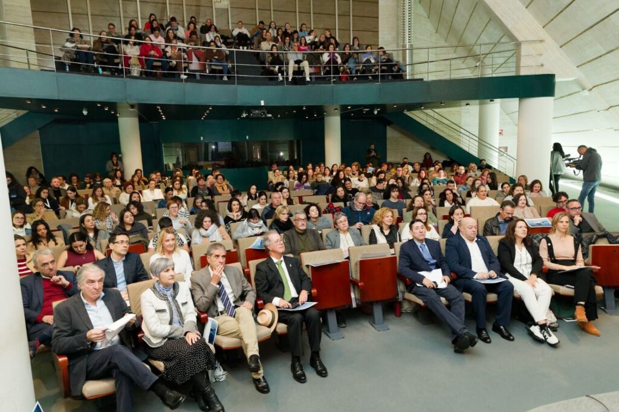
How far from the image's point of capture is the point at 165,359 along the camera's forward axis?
10.1 feet

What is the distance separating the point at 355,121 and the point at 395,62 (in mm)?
6400

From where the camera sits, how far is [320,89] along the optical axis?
1148 cm

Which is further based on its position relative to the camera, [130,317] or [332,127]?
[332,127]

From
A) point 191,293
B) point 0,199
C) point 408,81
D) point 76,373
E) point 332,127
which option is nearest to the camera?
point 0,199

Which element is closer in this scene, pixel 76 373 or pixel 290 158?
pixel 76 373

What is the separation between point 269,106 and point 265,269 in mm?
8601

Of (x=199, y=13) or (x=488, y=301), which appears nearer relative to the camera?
(x=488, y=301)

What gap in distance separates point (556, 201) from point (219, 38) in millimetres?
9833

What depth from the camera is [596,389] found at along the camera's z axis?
3.25 metres

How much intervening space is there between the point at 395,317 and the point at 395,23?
53.2 feet

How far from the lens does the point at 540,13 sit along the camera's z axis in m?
10.4

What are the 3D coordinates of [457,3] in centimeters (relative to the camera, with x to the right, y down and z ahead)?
(501, -682, 1384)

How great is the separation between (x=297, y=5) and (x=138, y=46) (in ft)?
28.8

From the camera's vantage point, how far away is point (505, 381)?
341cm

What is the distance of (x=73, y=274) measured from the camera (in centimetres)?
404

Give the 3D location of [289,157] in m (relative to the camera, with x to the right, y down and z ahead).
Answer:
(-0.87, -2.05, 17.55)

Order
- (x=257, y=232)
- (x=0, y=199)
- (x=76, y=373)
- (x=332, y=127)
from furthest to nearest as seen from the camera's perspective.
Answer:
1. (x=332, y=127)
2. (x=257, y=232)
3. (x=76, y=373)
4. (x=0, y=199)

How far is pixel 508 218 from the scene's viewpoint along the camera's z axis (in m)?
5.64

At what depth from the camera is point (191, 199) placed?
28.2ft

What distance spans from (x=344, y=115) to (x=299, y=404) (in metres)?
14.3

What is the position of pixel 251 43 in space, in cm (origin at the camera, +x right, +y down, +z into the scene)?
(-196, -544, 1377)

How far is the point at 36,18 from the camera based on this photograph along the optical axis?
14.5m
